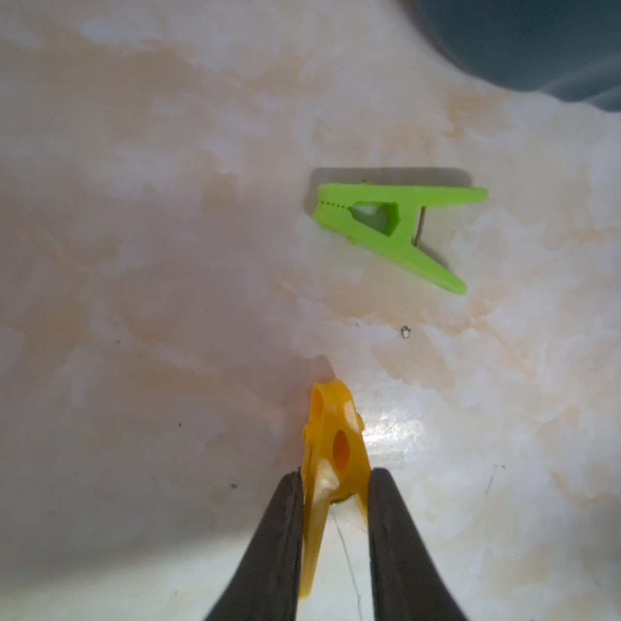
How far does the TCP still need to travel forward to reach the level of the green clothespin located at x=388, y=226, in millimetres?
~31 millimetres

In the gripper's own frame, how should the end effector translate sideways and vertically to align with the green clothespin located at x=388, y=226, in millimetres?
16 millimetres right; 62 millimetres up

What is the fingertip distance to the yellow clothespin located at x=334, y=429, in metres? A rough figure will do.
~0.02 metres

